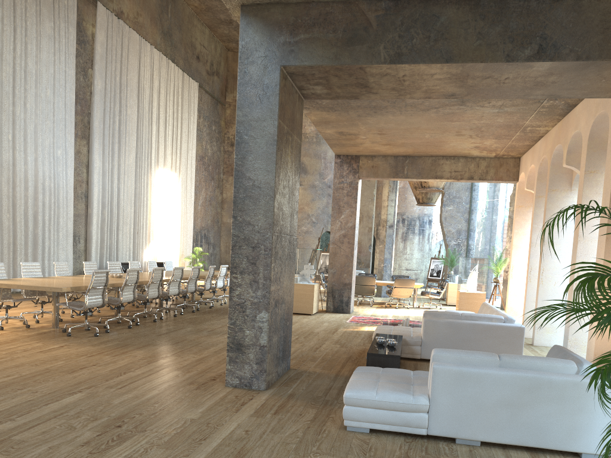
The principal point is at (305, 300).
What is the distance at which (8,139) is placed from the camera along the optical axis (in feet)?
41.9

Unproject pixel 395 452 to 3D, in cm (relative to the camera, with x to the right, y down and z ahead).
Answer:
(67, 114, 390)

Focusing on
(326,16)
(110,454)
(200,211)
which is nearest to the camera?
(110,454)

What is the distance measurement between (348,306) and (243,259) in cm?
779

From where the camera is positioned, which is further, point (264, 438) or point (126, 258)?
point (126, 258)

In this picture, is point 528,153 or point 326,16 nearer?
point 326,16

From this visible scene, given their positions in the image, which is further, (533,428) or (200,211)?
(200,211)

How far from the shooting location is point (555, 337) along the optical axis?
9386 millimetres

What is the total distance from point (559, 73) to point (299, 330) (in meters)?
6.12

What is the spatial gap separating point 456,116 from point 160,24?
15662mm

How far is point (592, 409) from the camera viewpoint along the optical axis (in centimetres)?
394

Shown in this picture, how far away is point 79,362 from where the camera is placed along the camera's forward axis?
6241 millimetres

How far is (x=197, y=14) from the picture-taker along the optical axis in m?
22.9

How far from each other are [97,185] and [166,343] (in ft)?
34.8

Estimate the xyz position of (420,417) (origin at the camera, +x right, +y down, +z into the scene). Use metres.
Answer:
(0.92, 0.94, 4.19)

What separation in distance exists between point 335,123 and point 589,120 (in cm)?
422

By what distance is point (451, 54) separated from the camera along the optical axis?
4.83 m

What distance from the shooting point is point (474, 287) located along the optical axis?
28.8m

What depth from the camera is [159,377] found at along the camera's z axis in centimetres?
576

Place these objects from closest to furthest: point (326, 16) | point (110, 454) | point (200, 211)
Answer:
1. point (110, 454)
2. point (326, 16)
3. point (200, 211)

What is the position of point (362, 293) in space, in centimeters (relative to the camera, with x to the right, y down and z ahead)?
(164, -18, 1512)

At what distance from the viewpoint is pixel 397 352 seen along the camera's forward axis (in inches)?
235

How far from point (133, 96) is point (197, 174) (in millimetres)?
6343
